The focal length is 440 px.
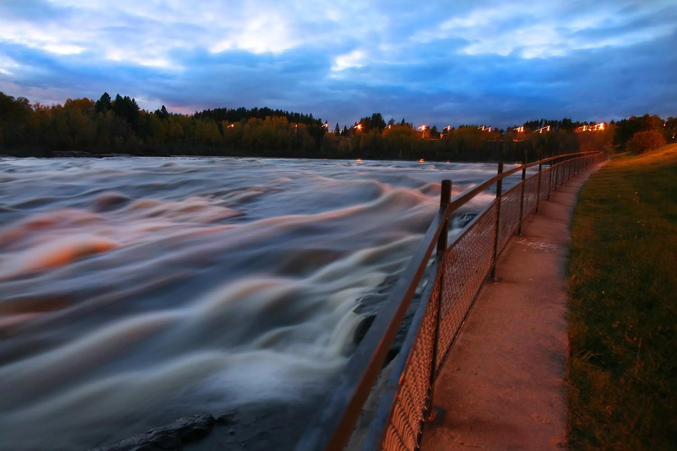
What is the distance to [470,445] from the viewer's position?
229cm

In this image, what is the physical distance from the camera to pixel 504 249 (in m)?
6.11

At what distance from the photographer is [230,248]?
7.71m

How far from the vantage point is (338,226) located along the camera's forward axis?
9594mm

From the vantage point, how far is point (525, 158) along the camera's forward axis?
8328 millimetres

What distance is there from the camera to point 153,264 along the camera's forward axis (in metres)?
6.79

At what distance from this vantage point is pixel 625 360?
10.3ft

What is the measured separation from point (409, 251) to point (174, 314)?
12.4 feet

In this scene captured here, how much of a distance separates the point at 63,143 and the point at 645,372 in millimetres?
80206

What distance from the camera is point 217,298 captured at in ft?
18.1

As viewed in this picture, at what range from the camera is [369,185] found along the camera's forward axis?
15.8 meters

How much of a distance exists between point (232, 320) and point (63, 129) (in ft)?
256

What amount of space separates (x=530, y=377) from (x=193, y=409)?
2.47 m

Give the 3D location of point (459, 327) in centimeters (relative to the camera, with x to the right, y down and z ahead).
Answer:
(96, 81, 346)

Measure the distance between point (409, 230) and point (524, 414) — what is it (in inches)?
253

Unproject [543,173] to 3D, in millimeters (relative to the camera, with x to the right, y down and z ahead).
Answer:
(4195, -1062, 8945)

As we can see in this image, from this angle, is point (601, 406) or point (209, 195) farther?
point (209, 195)

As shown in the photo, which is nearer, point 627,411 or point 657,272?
point 627,411

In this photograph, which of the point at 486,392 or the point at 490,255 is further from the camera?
the point at 490,255

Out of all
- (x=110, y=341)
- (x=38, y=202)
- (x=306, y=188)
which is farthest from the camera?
(x=306, y=188)

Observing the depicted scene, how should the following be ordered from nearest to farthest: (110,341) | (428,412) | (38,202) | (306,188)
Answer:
(428,412), (110,341), (38,202), (306,188)

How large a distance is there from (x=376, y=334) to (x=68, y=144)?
7992 centimetres

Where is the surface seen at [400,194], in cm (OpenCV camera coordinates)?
(188, -94, 1317)
